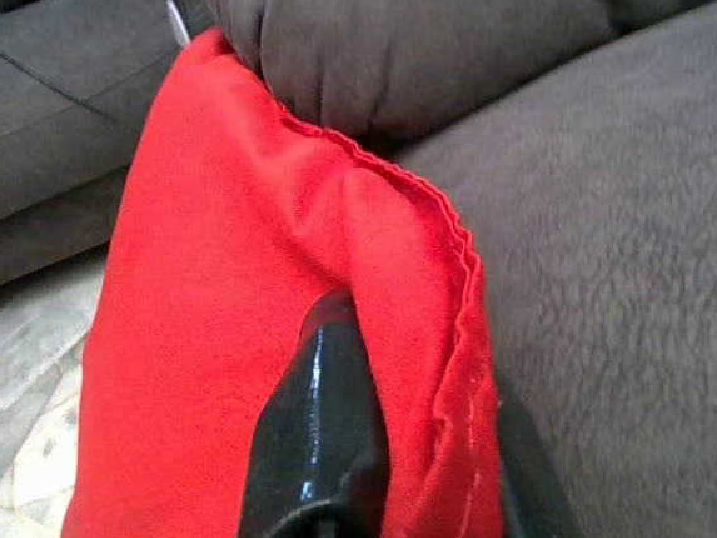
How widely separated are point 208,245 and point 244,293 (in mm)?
33

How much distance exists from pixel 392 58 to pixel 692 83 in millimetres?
101

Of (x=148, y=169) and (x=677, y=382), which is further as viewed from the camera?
(x=148, y=169)

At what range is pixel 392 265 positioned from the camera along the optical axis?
7.9cm

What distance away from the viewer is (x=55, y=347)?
0.842 metres

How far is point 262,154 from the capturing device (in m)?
0.158

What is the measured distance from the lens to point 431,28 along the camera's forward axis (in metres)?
0.192

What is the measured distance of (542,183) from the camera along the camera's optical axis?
15.9 centimetres

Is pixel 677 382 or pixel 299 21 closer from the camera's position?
pixel 677 382

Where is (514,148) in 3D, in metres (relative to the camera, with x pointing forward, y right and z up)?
(0.179, 0.055, 0.043)

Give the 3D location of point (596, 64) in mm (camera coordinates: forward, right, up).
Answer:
(193, 90, 78)

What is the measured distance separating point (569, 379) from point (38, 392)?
884mm

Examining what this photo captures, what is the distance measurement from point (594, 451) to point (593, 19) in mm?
172

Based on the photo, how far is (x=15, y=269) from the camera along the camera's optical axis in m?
0.876

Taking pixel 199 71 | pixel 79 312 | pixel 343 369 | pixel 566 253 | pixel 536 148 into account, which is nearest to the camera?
pixel 343 369

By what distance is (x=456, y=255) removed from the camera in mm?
83

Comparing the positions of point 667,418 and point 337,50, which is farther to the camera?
point 337,50

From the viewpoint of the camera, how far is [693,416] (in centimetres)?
10.3

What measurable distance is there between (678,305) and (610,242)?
2.5 cm

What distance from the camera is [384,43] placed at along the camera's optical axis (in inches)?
7.56

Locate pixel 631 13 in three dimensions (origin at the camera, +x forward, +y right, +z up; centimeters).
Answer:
(20.5, 11.0, 10.4)

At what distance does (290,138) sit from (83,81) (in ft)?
2.215

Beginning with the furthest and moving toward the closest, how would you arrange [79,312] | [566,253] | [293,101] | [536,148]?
[79,312] → [293,101] → [536,148] → [566,253]
